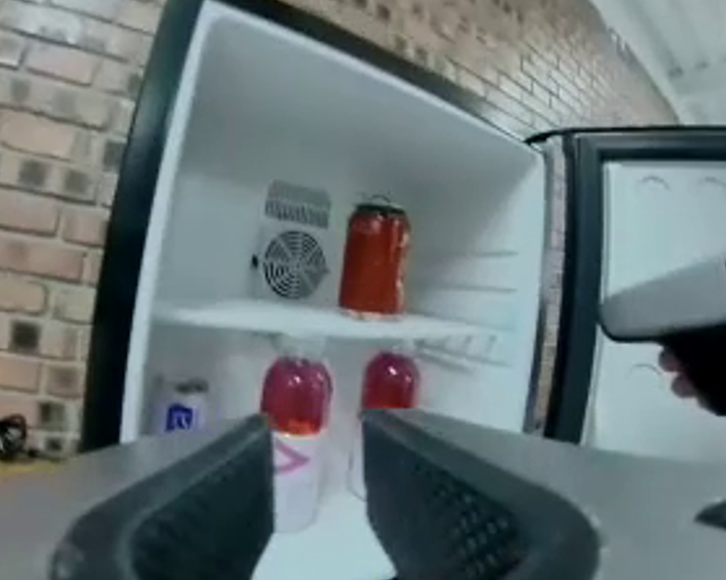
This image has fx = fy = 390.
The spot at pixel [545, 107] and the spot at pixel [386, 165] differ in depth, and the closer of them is the spot at pixel [386, 165].
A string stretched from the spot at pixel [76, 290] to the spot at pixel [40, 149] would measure 22.5 centimeters.
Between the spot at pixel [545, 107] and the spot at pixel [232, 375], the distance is 131.2 centimeters.
